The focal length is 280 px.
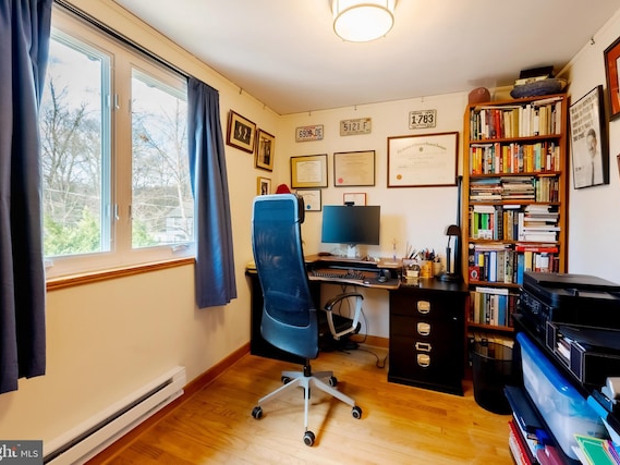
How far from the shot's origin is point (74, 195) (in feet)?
4.59

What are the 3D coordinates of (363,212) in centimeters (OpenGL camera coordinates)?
(49, 18, -254)

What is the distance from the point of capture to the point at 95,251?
1474mm

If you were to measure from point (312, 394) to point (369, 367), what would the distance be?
1.96 ft

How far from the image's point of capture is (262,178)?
9.10ft

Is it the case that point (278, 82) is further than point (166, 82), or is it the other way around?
point (278, 82)

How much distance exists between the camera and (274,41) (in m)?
1.75

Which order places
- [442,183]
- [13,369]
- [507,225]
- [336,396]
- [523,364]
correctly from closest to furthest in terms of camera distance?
[13,369]
[523,364]
[336,396]
[507,225]
[442,183]

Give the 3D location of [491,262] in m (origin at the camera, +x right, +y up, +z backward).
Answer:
(1.39, -0.23, -2.11)

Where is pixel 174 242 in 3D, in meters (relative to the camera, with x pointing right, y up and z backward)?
(-0.92, -0.07, -1.94)

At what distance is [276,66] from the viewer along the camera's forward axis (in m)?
2.06

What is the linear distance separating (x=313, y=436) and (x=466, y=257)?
1.65 meters

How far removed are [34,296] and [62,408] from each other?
22.7 inches

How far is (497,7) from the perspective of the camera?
55.7 inches

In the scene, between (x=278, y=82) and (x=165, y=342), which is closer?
(x=165, y=342)

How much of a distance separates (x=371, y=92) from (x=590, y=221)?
1.81 meters

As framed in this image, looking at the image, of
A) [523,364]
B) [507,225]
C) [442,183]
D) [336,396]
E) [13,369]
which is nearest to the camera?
[13,369]

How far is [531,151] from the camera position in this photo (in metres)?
1.99

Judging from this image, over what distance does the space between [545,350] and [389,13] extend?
5.22 ft

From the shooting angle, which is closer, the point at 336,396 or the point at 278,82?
the point at 336,396

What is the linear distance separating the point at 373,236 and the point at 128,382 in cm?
198

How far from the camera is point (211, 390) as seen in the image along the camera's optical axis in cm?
201

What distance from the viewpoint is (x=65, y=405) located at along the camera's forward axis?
129 centimetres
